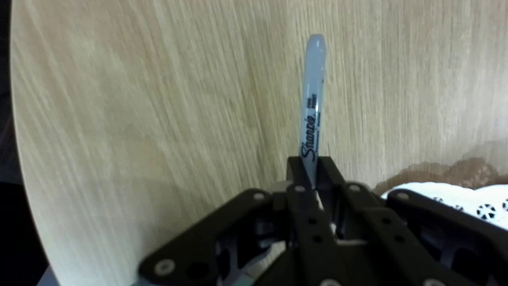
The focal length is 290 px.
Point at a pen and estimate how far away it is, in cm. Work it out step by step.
Location: (313, 91)
Edges: (301, 110), (321, 112)
Size in the image = √((321 - 301)² + (112 - 110)²) = 20 px
True size ≈ 1.0 cm
Distance = focal length × true size / size in the image = 290 × 1.0 / 20 = 14.5 cm
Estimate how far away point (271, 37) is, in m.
0.176
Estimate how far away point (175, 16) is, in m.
0.171
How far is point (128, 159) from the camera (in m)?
0.205
